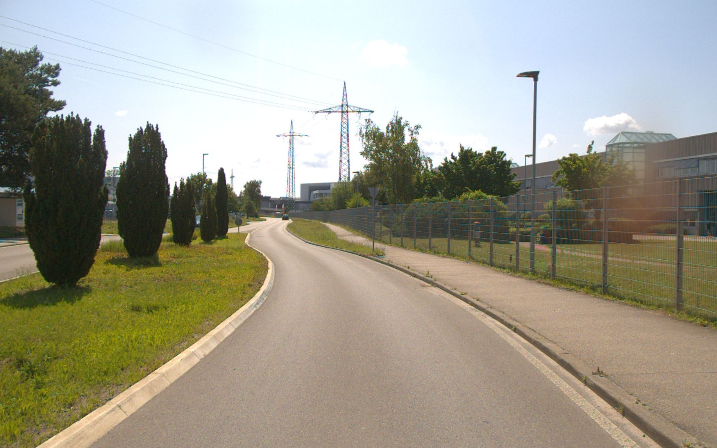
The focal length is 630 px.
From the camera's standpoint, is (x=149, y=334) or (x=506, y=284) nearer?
(x=149, y=334)

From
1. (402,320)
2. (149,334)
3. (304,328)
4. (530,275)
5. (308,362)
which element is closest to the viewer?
(308,362)

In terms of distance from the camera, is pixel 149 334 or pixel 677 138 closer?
pixel 149 334

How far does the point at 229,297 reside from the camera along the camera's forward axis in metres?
11.7

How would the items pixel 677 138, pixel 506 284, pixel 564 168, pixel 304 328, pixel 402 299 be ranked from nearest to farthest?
pixel 304 328 < pixel 402 299 < pixel 506 284 < pixel 564 168 < pixel 677 138

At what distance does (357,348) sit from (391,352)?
17.5 inches

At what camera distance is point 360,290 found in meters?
14.2

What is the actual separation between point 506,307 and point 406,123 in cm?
4037

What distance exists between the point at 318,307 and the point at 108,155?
5.28 m

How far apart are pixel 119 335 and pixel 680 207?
8.25m

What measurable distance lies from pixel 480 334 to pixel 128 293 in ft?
22.9

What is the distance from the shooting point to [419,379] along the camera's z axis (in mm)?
6348

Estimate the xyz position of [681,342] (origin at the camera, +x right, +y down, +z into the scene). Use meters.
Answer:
(3.90, 1.36, 7.54)

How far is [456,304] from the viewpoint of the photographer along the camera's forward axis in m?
12.2

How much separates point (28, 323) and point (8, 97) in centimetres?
2736

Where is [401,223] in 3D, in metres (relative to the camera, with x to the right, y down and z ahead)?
(2.19, -0.02, 32.29)

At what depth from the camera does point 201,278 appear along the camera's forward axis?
14.6 metres

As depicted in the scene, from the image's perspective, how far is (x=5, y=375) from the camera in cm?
581

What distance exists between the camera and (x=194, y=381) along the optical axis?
20.6 feet

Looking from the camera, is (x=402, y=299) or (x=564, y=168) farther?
(x=564, y=168)

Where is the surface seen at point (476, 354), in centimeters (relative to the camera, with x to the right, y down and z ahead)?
(141, 149, 750)

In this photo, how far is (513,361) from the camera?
7170 mm

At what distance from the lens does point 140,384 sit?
5.62 metres
